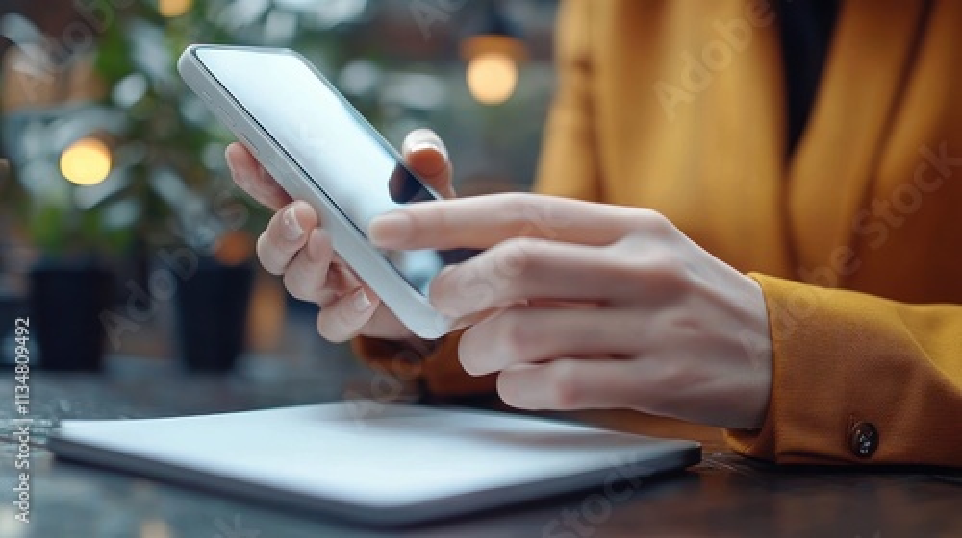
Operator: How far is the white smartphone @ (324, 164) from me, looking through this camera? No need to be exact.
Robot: 25 inches.
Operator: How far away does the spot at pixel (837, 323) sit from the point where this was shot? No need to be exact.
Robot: 25 inches.
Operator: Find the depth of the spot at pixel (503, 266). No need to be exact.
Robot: 23 inches.
